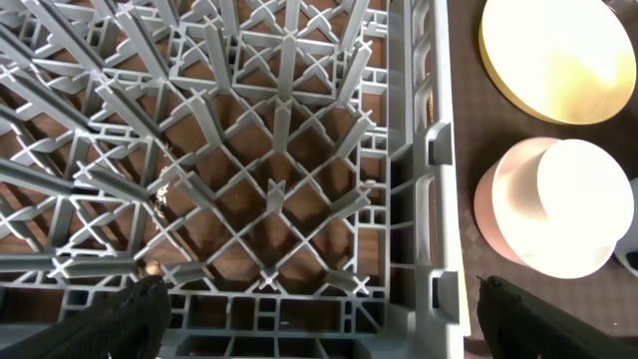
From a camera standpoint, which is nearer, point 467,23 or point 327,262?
point 327,262

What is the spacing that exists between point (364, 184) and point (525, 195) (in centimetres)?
12.1

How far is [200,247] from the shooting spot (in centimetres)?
26.1

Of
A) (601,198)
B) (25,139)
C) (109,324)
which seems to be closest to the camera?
(109,324)

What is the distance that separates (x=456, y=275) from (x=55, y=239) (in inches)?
11.00

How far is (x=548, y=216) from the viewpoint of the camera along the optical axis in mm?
219

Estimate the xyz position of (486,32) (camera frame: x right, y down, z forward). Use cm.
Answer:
(17.5, -15.7, 34.0)

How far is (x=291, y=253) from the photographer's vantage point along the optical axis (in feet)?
0.851

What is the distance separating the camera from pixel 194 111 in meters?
0.211

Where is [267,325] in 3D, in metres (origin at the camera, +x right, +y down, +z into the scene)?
(-0.041, 0.112, 0.248)

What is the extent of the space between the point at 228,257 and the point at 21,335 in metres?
0.135

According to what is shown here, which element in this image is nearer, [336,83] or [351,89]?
[351,89]

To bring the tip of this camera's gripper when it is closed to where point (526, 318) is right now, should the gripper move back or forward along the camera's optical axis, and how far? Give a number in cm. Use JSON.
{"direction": "back", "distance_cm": 2.3}

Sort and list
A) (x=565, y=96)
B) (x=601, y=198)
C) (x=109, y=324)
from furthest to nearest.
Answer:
(x=565, y=96) > (x=601, y=198) > (x=109, y=324)

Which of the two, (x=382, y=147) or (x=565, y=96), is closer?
(x=382, y=147)

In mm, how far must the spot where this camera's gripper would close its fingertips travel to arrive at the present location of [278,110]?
138

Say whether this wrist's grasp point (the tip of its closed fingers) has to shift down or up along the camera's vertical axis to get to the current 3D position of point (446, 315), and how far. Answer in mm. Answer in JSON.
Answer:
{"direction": "down", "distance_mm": 47}

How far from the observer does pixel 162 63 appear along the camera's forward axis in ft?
0.874

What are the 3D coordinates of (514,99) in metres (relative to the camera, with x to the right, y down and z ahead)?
(0.199, -0.083, 0.331)

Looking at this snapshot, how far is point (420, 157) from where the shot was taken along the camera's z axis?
0.780ft

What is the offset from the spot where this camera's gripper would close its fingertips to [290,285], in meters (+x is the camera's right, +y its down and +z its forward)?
(-0.024, 0.052, 0.169)

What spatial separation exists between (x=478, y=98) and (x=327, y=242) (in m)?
0.217

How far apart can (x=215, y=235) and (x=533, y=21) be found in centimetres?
41.1

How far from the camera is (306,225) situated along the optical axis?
278mm

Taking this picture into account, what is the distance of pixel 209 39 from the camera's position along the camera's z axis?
0.725 ft

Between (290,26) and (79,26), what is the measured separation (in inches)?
7.41

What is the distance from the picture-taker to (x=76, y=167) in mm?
253
